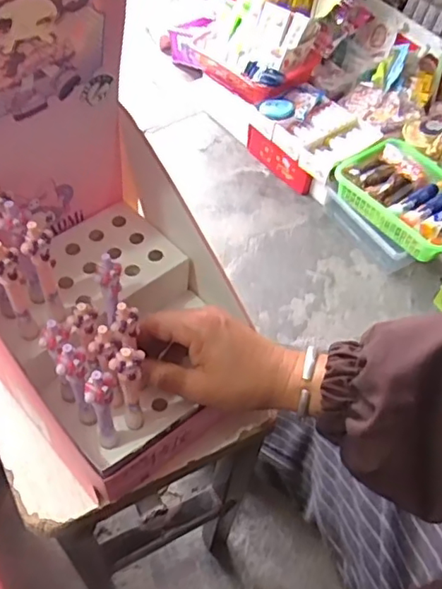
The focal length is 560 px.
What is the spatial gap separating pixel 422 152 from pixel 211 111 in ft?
1.63

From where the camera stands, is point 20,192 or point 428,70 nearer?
point 20,192

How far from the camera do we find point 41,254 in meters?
0.37

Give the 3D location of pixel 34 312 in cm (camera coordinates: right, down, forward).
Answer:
(-14.4, 1.4, 42.4)

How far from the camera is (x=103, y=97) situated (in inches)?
16.49

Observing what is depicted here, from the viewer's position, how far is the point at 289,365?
407 mm

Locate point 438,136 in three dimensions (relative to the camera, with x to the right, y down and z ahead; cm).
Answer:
(43.5, -31.6, 118.5)

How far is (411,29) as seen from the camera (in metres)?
1.33

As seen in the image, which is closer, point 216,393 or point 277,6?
point 216,393

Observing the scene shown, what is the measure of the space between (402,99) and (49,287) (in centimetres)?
111.2

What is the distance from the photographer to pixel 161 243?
0.48 metres

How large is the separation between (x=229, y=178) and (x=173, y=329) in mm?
947

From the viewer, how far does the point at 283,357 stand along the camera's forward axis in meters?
0.41

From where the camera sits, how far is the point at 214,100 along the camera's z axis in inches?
53.41

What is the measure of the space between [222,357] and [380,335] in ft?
0.35

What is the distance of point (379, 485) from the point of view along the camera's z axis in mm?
380

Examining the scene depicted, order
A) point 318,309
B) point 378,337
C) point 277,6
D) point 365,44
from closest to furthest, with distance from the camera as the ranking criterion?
point 378,337
point 318,309
point 277,6
point 365,44

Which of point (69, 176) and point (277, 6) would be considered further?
point (277, 6)

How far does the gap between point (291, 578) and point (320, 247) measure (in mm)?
652

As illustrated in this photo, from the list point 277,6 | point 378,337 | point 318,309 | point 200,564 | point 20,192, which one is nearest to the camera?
point 378,337

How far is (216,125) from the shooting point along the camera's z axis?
1371mm

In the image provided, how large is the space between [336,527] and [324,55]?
3.599 ft

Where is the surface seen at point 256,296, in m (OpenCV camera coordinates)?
(0.069, 0.005, 1.122)
